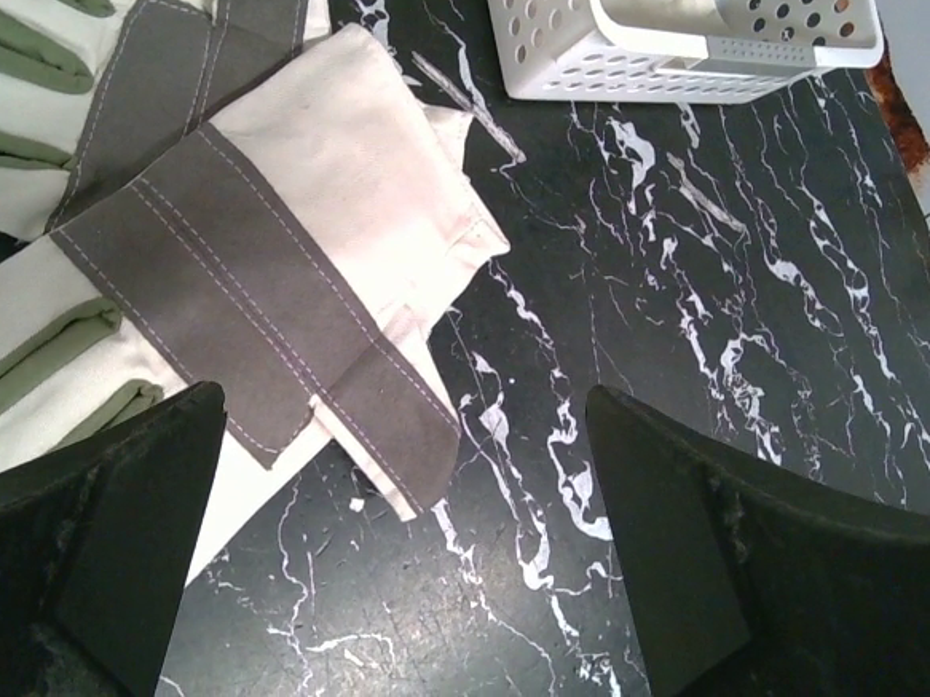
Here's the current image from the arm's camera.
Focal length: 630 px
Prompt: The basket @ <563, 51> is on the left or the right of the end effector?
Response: right

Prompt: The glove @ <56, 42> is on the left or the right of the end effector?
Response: left

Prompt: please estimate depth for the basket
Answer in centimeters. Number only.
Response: 28.5

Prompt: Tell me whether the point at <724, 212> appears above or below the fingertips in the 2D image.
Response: Above.

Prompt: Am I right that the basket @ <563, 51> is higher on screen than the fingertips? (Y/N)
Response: Y.

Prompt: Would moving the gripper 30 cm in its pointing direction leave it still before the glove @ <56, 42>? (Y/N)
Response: N.

